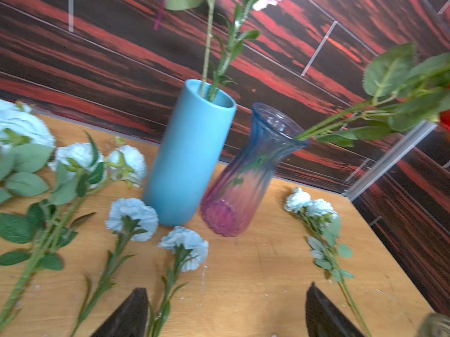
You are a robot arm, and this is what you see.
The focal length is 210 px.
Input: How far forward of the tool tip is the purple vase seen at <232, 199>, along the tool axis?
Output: 23.9cm
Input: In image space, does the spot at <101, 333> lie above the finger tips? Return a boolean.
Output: false
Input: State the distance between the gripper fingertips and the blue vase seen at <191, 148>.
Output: 20.1cm
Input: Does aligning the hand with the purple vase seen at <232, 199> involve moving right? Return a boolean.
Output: true
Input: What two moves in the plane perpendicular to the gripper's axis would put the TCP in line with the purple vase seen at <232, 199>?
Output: right: 1.8cm; down: 10.0cm
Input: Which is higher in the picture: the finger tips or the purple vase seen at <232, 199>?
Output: the purple vase seen at <232, 199>
